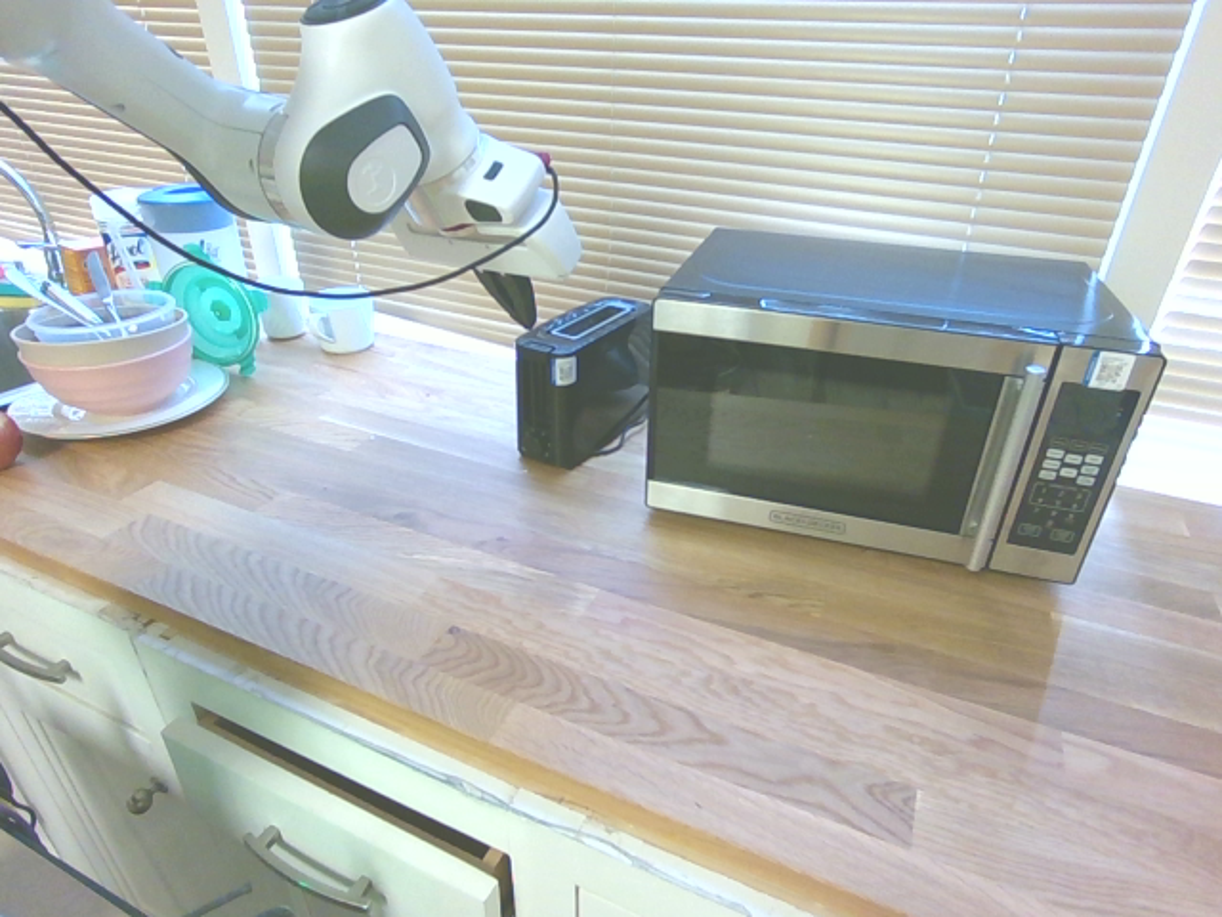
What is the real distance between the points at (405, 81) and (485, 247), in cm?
17.1
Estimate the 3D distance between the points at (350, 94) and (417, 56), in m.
0.06
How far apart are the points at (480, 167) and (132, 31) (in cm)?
24.3
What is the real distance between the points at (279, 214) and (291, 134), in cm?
6.8
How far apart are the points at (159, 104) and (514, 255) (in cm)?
28.3
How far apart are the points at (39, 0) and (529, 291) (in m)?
0.45
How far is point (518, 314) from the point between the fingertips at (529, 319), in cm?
2.2
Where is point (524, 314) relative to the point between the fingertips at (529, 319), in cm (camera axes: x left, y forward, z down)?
0.3, -2.6, -0.1
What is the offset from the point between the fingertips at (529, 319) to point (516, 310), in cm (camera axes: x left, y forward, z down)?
1.1, -2.4, -0.6
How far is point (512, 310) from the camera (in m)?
0.79
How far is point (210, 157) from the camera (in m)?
0.56
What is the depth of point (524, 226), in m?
0.63
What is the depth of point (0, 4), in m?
0.35
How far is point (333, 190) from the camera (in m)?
0.52
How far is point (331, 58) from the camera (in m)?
0.51
